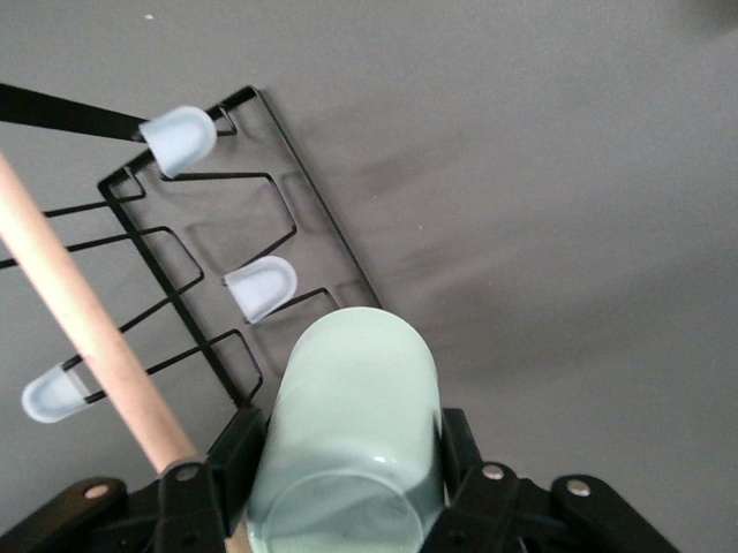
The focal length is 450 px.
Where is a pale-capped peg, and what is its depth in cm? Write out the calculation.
Pixel: (263, 289)
Edge pixels: (235, 302), (293, 268)
Apparent span = √((293 − 235)² + (302 − 268)²) = 67 px
Physical span ≈ 2.7 cm
Distance = focal length × physical span ÷ apparent span = 450 × 2.7 ÷ 67 = 18.1 cm
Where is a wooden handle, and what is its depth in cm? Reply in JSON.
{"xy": [81, 328], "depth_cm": 15.2}
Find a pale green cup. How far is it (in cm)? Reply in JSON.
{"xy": [347, 438], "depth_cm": 12.5}
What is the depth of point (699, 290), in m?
0.318
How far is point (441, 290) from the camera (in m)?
0.324
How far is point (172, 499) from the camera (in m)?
0.102
